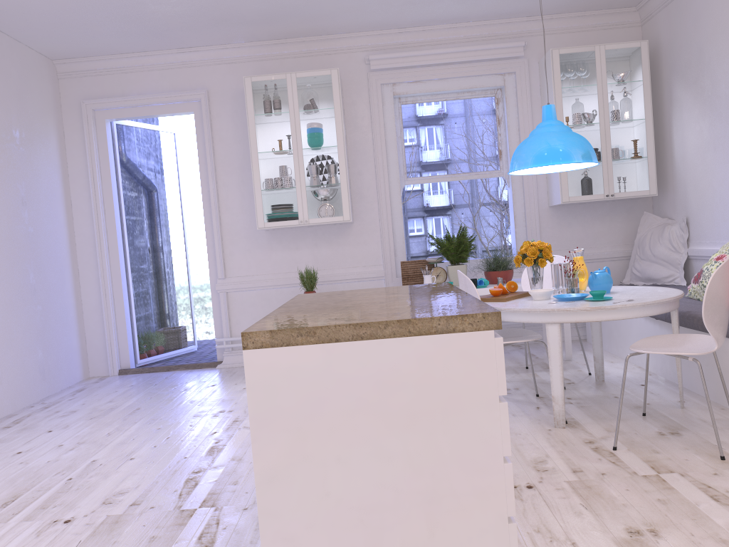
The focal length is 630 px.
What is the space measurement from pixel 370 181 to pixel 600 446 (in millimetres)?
3459

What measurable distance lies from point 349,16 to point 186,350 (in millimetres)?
3778

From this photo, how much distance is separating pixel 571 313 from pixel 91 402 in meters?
3.62

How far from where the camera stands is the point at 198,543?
2302 mm

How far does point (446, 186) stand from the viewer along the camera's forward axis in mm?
9110

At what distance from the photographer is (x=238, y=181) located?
5.83 meters

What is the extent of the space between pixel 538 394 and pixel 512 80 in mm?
3135

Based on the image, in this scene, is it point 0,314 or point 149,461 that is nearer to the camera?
point 149,461

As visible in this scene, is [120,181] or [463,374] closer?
[463,374]

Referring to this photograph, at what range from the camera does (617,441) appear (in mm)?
3000

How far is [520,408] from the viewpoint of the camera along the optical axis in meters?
3.70

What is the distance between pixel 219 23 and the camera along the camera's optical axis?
5180 millimetres

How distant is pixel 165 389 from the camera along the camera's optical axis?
201 inches

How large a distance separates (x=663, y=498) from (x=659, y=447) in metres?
0.57

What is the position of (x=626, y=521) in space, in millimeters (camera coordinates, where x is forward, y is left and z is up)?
(2195, -912, -863)

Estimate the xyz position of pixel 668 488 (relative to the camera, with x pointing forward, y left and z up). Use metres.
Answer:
(2.44, -1.17, -0.83)

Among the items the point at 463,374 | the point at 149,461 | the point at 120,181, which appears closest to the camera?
the point at 463,374

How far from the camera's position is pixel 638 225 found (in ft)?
19.0

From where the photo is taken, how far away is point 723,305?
2.77 meters

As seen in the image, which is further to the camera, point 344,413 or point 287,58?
point 287,58

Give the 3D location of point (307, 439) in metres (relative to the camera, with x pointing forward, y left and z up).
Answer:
(1.60, 0.15, -0.42)

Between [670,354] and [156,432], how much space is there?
9.44 feet

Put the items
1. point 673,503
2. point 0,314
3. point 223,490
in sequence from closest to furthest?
1. point 673,503
2. point 223,490
3. point 0,314
